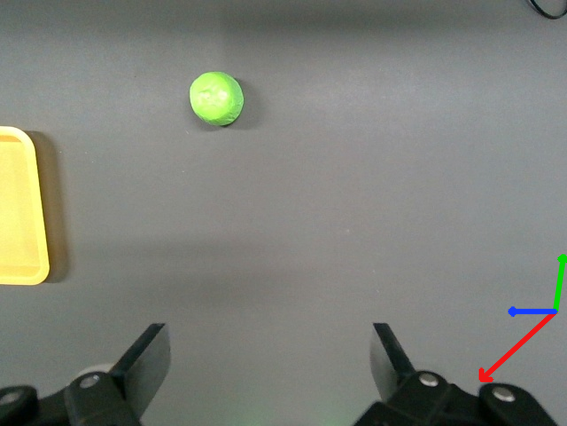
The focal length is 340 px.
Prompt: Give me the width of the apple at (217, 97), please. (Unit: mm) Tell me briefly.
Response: Just about 80 mm.

